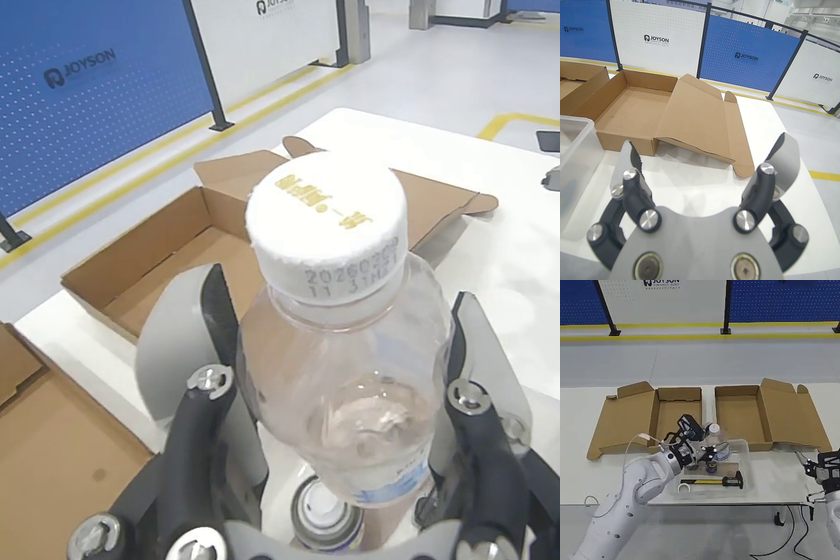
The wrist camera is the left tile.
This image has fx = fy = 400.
What's the z-distance of the bottle near <349, 380> from the camera? Answer in a sentence. Answer: The bottle near <349, 380> sits about 10.1 cm away.
which of the spot at <332, 179> and the spot at <32, 181> does the camera see from farther away
Answer in a sentence. Answer: It's the spot at <32, 181>.
Is the gap between the camera and the spot at <433, 324> smaller than 5 cm? Return a boolean. Answer: False
Does the gap between the lens and the spot at <89, 539> exceed 20 cm? Return a boolean. Answer: False
What's the range from the camera to the spot at <145, 191>? Answer in a sentence. Answer: The depth is 240.1 cm.
Which is closer to the camera if you compare the spot at <553, 103> and the spot at <435, 312>? Answer in a sentence. Answer: The spot at <435, 312> is in front.
